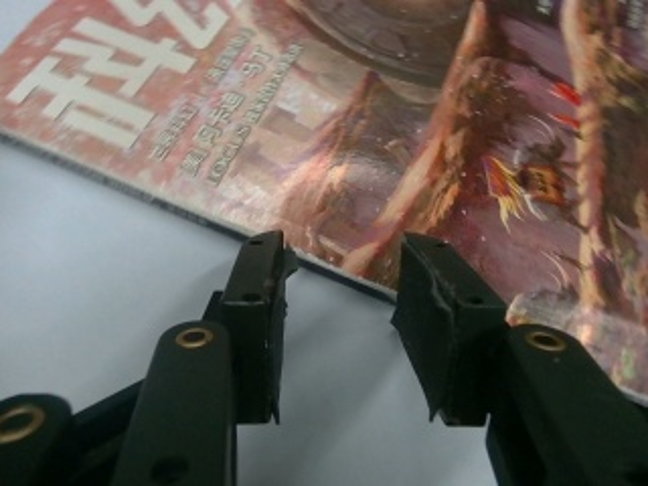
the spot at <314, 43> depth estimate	14.8cm.
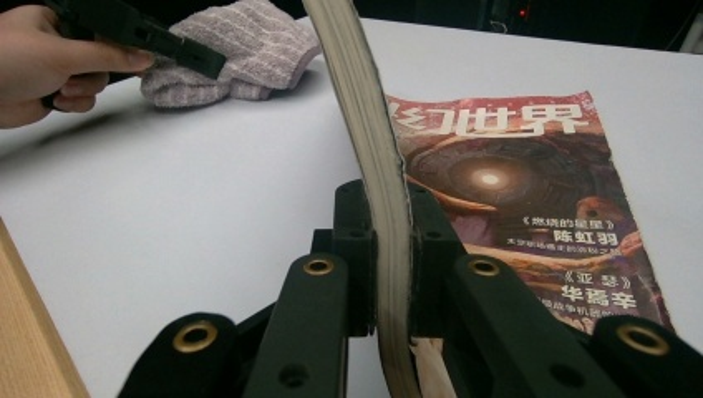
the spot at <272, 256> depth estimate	19.1cm.
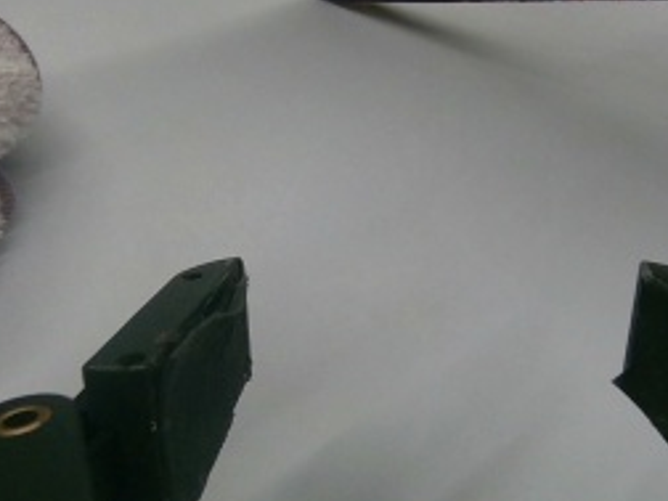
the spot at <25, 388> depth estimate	13.0cm.
